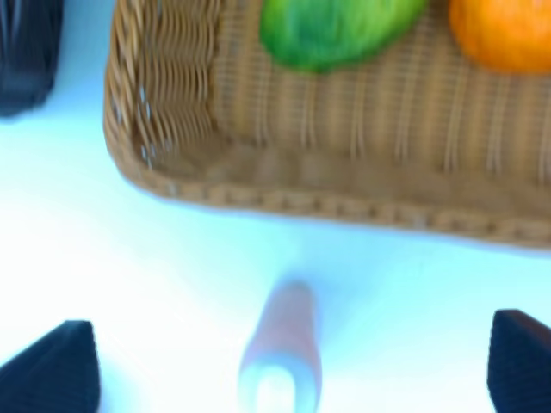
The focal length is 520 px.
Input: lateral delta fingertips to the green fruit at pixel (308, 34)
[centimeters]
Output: right 1.0 cm
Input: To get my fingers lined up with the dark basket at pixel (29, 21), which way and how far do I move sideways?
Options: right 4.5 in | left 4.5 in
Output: left 4.5 in
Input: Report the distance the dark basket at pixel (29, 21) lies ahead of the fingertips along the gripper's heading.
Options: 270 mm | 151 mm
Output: 151 mm
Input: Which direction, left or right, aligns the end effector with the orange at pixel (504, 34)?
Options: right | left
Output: right
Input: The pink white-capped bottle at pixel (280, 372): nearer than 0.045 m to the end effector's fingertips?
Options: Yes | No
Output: No
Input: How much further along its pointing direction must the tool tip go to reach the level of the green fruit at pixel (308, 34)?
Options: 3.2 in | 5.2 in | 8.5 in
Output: 5.2 in
